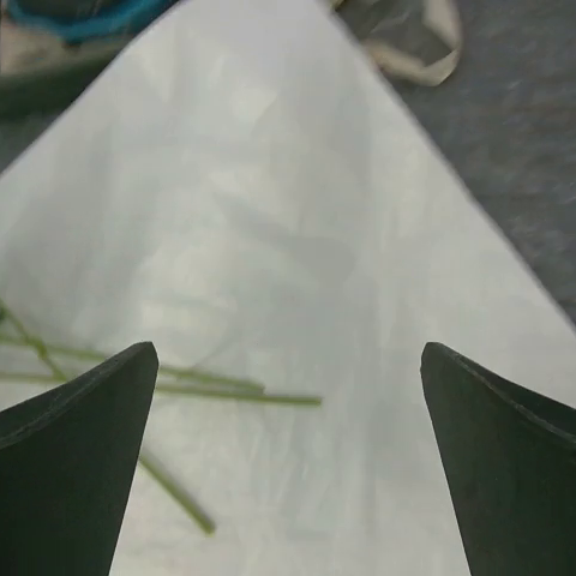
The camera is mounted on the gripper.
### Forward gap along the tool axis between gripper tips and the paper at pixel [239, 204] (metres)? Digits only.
0.23

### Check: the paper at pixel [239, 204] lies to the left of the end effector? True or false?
true

